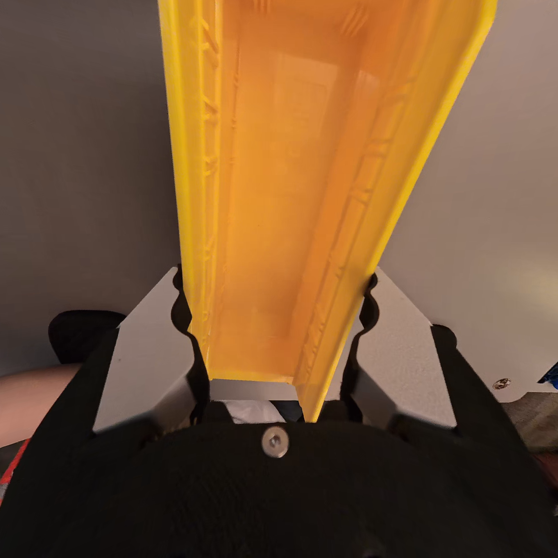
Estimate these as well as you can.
Relative to the camera, pixel [28, 149] sits at a depth of 23.3 centimeters.
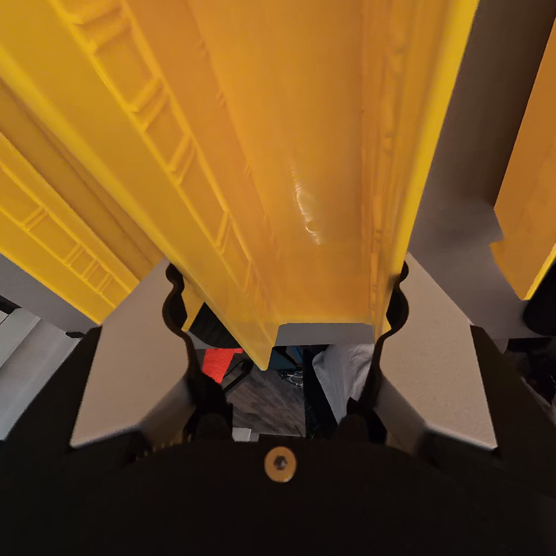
Relative to the camera, pixel [237, 332] sits at a depth of 18.0 centimeters.
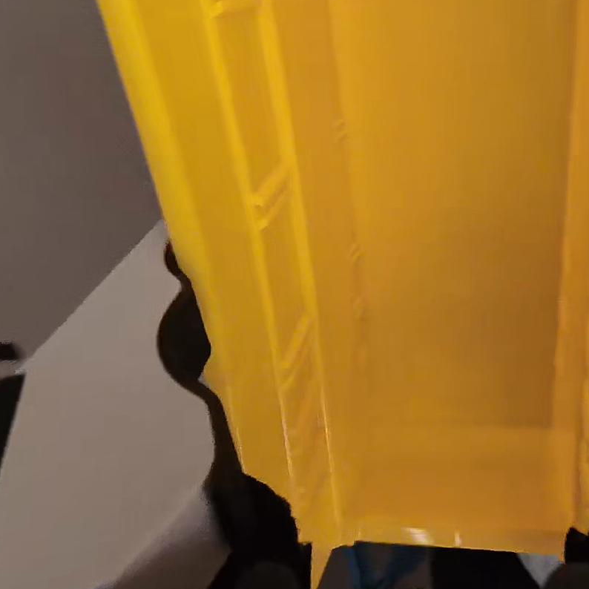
Relative to the camera, pixel [435, 498] sits at a depth of 22.9 centimeters.
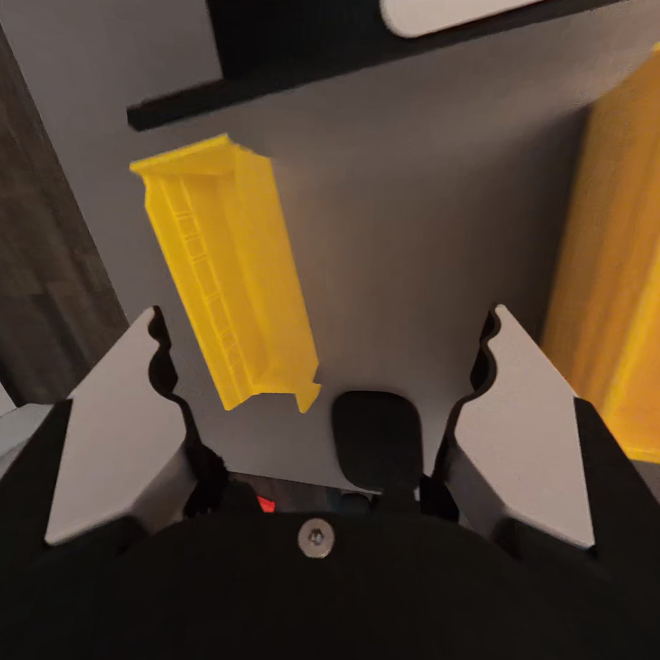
Relative to the camera, pixel [418, 8] sits at a depth of 25.3 centimeters.
